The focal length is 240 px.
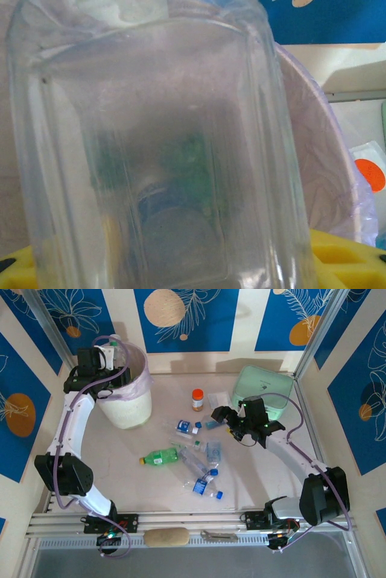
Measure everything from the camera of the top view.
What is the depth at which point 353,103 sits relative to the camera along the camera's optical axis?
552 mm

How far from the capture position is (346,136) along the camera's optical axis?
50.4 centimetres

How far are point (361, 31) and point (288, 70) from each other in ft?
1.306

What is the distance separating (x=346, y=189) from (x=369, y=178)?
0.286 m

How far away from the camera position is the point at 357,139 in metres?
0.503

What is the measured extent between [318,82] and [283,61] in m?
0.457

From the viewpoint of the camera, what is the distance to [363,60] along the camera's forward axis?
19.64 inches

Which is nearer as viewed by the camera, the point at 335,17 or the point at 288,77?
the point at 288,77

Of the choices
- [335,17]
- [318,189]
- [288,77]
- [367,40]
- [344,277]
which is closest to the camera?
[344,277]

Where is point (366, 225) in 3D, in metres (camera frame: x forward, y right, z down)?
(0.107, 0.079, 0.037)

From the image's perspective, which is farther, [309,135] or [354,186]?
[309,135]

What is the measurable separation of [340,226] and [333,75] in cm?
52.0

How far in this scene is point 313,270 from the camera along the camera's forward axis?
0.057m

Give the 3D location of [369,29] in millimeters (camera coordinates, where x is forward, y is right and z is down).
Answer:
(427, 321, -208)

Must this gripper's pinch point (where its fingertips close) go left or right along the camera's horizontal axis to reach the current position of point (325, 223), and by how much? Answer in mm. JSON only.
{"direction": "right", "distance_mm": 65}

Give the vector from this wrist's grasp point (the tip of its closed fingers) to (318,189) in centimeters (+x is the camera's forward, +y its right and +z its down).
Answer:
(3.7, 6.8, -1.0)

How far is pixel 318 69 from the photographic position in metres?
0.501

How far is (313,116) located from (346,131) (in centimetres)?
45.0

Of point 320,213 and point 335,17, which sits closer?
point 320,213

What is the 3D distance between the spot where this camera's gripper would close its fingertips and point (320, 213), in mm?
72

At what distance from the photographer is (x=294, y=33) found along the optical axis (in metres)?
0.404

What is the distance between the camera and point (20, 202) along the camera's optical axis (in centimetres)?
23.5

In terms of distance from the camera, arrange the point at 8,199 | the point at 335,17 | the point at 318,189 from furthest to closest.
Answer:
the point at 335,17 > the point at 8,199 > the point at 318,189

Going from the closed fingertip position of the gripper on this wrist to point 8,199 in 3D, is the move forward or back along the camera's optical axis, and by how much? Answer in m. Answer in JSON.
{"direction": "forward", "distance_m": 0.129}

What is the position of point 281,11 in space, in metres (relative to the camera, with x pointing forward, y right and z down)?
(0.362, 0.136, -0.206)

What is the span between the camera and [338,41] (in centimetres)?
43.8

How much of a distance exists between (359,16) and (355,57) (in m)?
0.114
